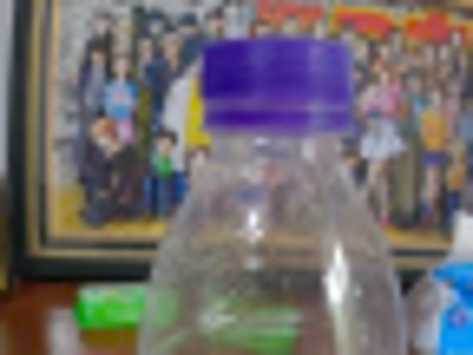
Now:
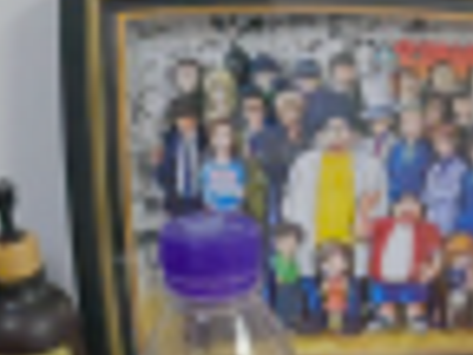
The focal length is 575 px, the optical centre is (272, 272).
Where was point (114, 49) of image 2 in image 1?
[53, 4]
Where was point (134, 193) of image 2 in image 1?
[57, 108]
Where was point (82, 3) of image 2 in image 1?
out of view
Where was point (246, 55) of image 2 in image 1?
[144, 10]
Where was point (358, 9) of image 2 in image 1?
out of view
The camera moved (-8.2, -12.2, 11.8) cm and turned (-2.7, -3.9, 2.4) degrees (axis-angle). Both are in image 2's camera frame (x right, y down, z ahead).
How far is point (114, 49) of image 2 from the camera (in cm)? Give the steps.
In image 1: (53, 4)
Lens distortion: too large to triangulate
Estimated depth ≈ 37.5 cm
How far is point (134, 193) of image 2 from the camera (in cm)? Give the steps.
In image 1: (57, 108)
Lens distortion: too large to triangulate
Estimated depth ≈ 40.6 cm
